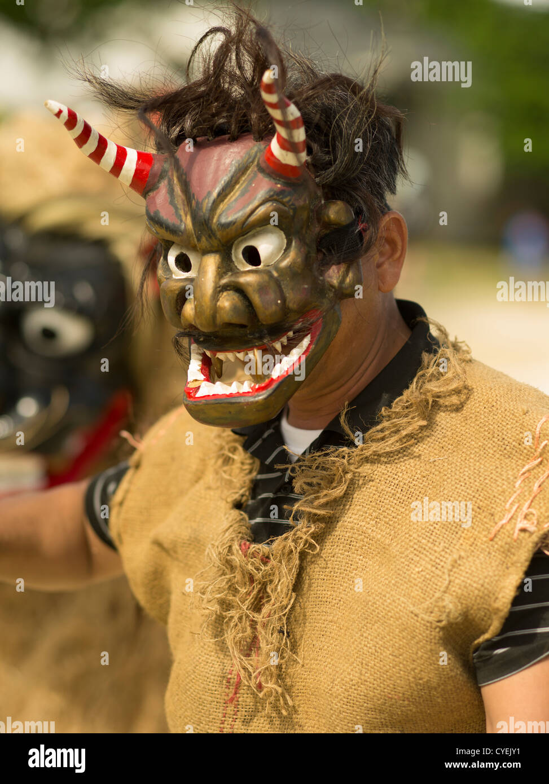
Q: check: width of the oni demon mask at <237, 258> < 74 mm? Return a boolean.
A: False
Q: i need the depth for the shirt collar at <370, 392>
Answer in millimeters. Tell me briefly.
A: Depth: 984 mm.
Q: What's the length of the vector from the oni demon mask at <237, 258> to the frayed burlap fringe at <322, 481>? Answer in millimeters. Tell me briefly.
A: My estimate is 193 mm.
